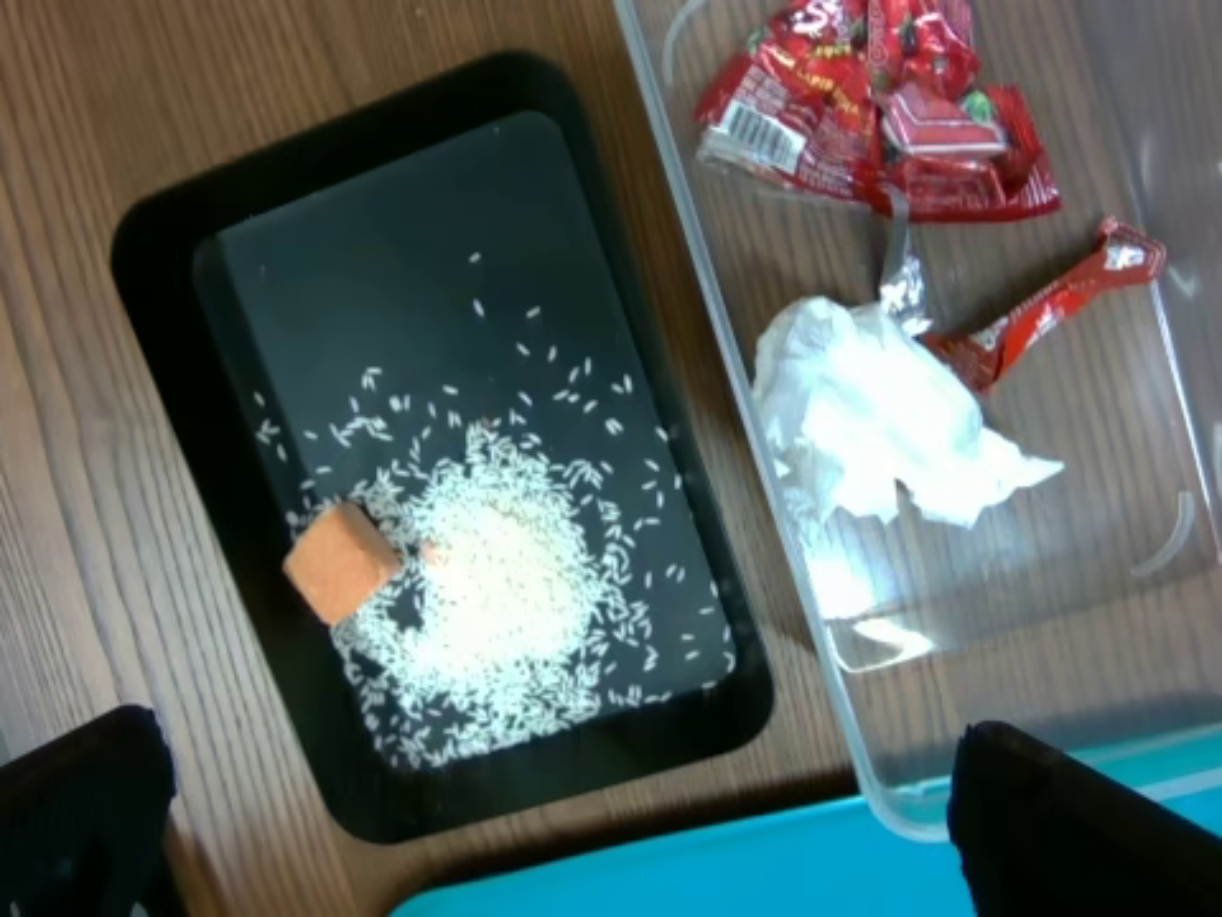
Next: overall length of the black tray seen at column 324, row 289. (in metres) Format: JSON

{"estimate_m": 0.276}

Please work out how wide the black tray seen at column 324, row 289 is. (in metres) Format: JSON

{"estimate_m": 0.190}

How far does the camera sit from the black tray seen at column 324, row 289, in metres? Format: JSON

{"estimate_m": 0.339}

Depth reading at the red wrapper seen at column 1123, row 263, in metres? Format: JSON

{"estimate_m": 0.297}

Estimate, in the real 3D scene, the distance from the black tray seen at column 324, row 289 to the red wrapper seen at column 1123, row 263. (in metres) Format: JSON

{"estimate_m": 0.304}

